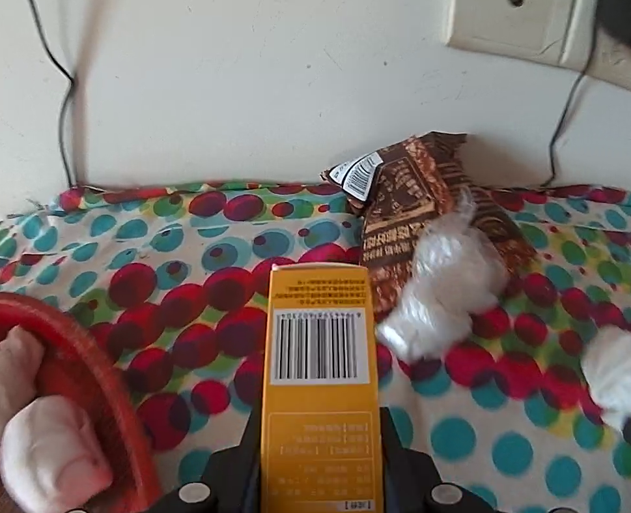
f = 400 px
Operator: From the camera, how far is point 237,384 in millimeters?
Robot: 202 millimeters.
Operator: How far does the yellow box at 320,414 lie from the point of view of this shot in millimeters?
Robot: 93 millimeters.
Operator: Need depth of point 602,228 from the camera. Measure in millimeters.
Robot: 277 millimeters.
Operator: Checking: how far is point 497,463 from my camera right now in millimeters?
Robot: 167 millimeters.
Operator: depth of point 175,185
Measure in millimeters.
Robot: 312 millimeters.
